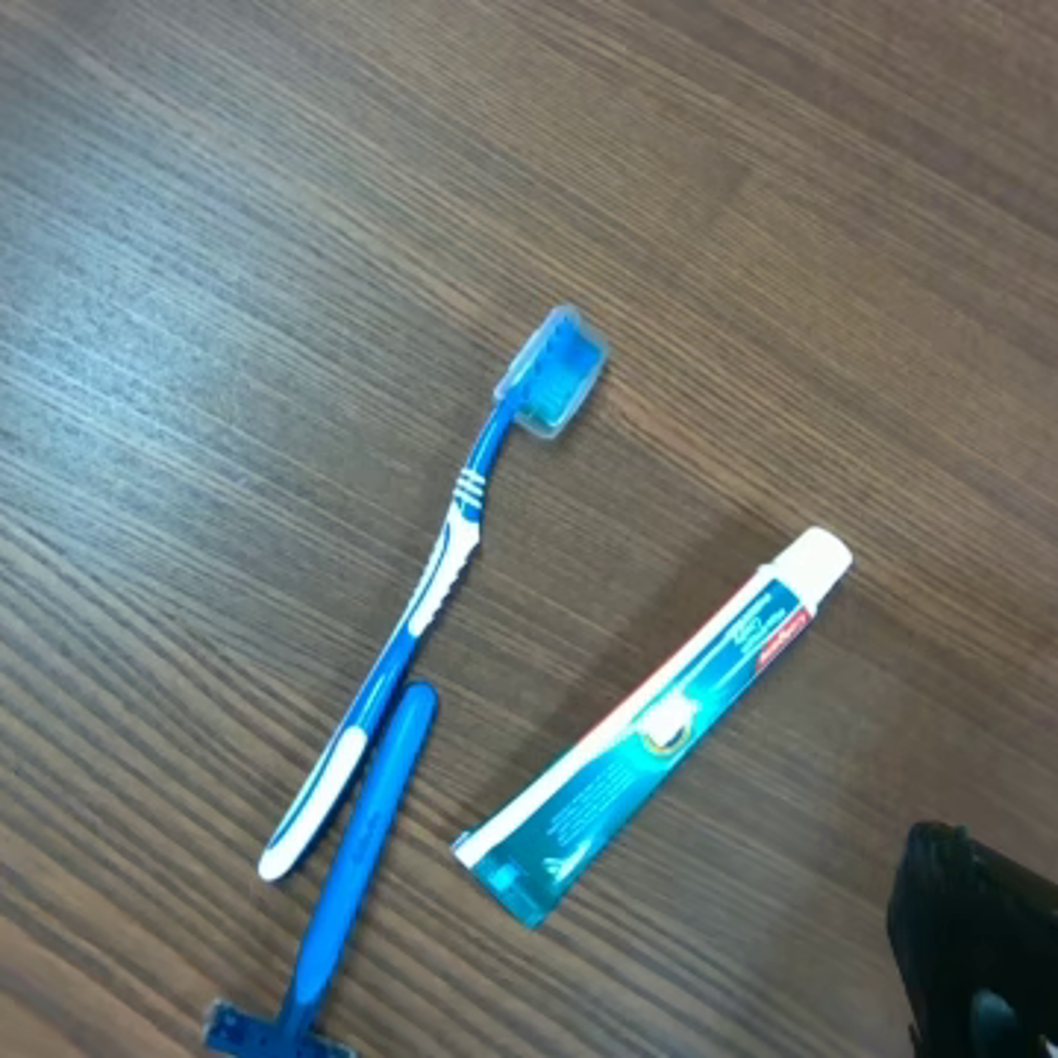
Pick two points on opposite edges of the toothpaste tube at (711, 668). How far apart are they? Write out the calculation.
True size ≈ 14.4 cm
Opposite edges: (490, 890), (839, 541)
Size in the image = √((839 - 490)² + (890 - 541)²) = 494 px
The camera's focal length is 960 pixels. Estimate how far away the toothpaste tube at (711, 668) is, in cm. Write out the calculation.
Distance = focal length × true size / size in the image = 960 × 14.4 / 494 = 28.0 cm
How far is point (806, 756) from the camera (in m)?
0.29
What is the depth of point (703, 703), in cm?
27.2
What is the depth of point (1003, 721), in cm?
29.9
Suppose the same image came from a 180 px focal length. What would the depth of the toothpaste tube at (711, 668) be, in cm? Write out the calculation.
Distance = focal length × true size / size in the image = 180 × 14.4 / 494 = 5.2 cm
